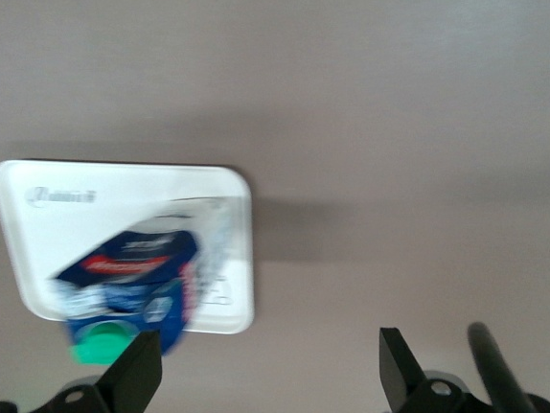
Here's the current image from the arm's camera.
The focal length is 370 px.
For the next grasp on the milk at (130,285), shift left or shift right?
left
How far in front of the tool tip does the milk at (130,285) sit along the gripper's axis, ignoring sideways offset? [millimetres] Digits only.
79
